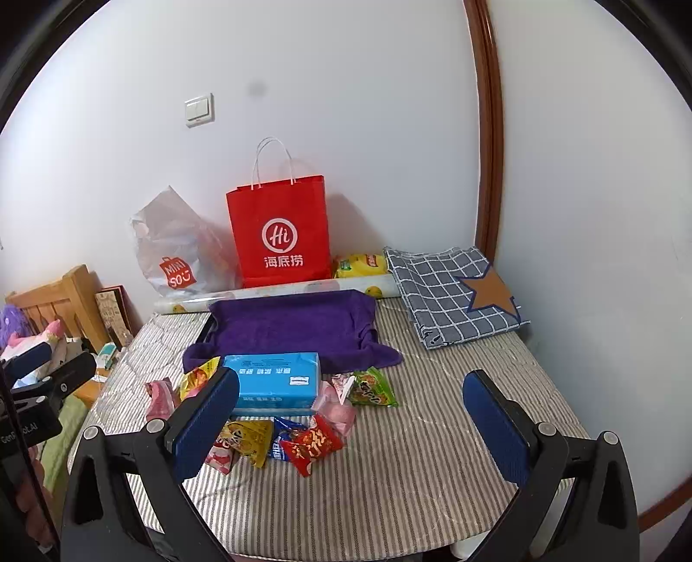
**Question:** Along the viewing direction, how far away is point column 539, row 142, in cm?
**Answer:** The camera is 41.9 centimetres from point column 539, row 142.

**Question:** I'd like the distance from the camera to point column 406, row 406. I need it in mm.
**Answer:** Estimated at 367 millimetres.

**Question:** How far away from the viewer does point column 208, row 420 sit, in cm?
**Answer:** 7.7 centimetres or so.

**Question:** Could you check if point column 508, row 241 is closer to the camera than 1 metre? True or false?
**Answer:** True.

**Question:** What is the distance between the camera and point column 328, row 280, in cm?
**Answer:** It's roughly 61.8 centimetres from the lens.

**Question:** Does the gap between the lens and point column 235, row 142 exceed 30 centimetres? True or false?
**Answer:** True.

